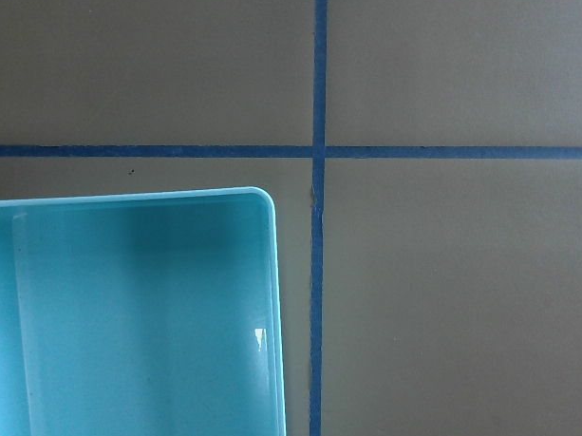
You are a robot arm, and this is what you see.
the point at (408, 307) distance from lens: 15 inches
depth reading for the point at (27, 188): 15 inches
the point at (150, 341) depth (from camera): 15 inches
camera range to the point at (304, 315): 15 inches
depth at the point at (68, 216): 15 inches
